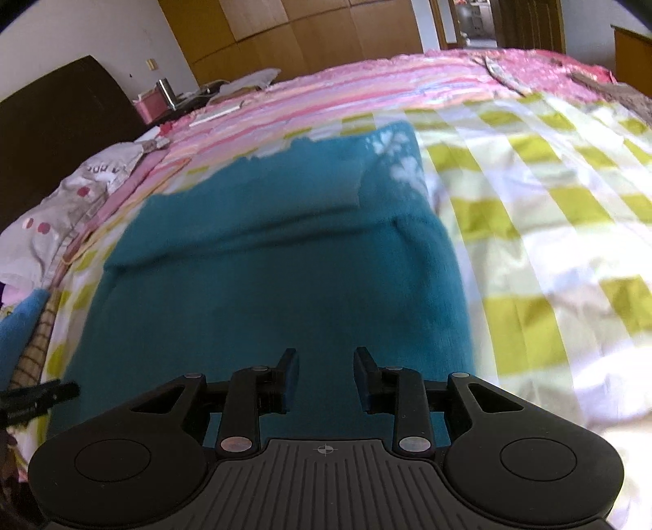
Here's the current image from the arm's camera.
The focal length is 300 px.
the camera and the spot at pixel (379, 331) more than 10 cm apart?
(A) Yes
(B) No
(A)
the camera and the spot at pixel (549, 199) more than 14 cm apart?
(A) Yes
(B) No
(A)
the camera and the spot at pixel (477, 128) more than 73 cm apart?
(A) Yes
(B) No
(B)
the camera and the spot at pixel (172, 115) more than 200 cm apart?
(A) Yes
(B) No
(B)
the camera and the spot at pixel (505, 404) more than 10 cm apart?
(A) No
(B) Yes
(A)
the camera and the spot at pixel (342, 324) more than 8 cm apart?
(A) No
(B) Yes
(B)
